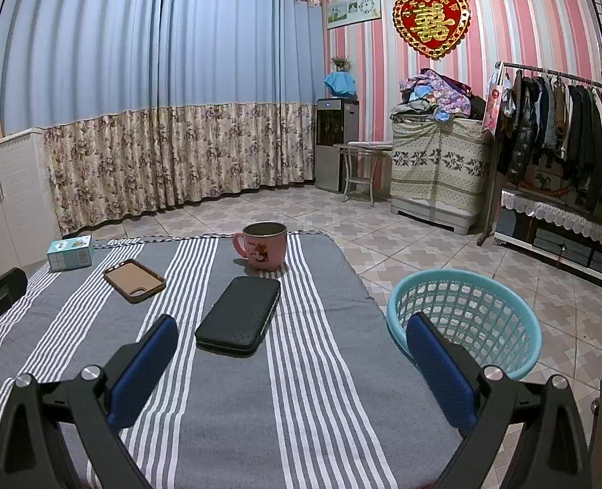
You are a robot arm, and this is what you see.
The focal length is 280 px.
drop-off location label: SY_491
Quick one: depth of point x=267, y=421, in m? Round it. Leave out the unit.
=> 0.2
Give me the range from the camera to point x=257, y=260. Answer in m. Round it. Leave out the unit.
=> 0.5
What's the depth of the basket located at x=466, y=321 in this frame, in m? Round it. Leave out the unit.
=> 0.4
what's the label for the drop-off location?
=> the drop-off location label is SY_491.
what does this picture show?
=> a room with a table covered in a striped grey cloth holding a mug, a phone case, a dark rectangular case and a small box, with a plastic basket beside it and curtains and clothes in the background.
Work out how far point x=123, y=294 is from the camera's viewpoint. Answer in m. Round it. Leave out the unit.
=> 0.4
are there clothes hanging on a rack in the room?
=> yes, there are clothes hanging on a rack on the right.
